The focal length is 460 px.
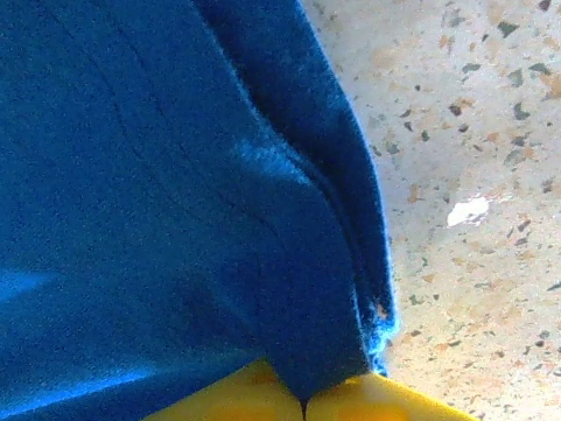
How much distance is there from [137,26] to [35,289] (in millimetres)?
54

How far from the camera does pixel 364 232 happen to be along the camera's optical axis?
7.9cm

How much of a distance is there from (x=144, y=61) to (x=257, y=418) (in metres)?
0.057

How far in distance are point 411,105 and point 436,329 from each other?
4.8 cm

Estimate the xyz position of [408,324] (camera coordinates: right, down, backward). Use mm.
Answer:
(27, 24, -93)

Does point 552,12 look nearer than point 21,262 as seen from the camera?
Yes

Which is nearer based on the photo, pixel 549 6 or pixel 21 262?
pixel 549 6

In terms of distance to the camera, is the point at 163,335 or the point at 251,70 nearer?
the point at 251,70

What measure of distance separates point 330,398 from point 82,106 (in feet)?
0.199

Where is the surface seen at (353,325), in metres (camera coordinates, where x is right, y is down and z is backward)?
(0.013, 0.020, -0.078)

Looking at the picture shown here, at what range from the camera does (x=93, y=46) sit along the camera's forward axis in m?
0.069

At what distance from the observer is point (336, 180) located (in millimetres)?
76

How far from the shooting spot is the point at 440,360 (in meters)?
0.097

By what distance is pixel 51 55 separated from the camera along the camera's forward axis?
0.230 feet

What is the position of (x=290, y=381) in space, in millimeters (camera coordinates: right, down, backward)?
(2, 29, -77)

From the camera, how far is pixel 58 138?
7.5 centimetres

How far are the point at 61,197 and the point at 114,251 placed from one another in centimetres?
1.3

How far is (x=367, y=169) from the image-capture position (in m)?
0.076

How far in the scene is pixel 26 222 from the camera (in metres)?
0.081

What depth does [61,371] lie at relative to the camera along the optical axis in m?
0.096

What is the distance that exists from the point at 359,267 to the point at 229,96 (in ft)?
0.119
